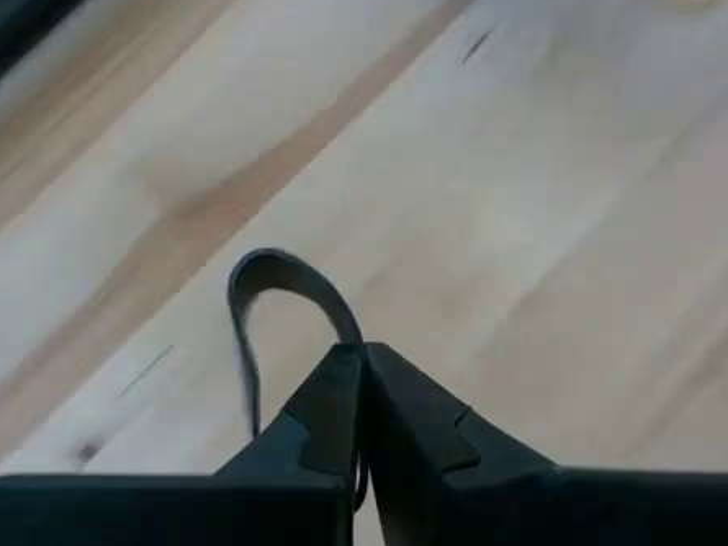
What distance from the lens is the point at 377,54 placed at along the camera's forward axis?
7.53 inches

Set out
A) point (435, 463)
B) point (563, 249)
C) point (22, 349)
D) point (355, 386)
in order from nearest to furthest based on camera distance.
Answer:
point (435, 463) < point (355, 386) < point (22, 349) < point (563, 249)

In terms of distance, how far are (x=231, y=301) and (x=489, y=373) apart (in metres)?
0.094

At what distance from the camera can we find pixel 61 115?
0.570 ft

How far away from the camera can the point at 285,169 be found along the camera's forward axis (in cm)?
18.5

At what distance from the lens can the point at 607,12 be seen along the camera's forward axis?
20.5cm

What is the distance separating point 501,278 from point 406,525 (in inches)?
5.23

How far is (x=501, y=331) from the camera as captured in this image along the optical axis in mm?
193

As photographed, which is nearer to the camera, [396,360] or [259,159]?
[396,360]

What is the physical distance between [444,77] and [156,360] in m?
0.143

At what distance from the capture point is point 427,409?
0.248ft

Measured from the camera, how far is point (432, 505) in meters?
0.062

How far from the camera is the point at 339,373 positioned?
0.288 ft

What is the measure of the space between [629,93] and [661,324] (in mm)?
86

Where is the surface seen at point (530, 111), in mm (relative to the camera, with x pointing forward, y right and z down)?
(199, 60, -59)

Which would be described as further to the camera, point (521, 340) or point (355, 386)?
point (521, 340)

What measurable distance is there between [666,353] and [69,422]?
21.3 centimetres

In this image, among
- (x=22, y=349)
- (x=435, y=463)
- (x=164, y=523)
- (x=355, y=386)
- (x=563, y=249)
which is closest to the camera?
(x=164, y=523)

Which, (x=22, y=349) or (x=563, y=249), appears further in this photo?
(x=563, y=249)

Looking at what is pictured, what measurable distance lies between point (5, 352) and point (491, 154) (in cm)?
18.3

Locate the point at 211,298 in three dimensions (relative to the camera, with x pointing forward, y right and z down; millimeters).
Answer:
(179, -53, 9)

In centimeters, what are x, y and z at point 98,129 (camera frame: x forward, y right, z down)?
(17.6, -9.2, -5.0)

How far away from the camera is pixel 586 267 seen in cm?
19.9
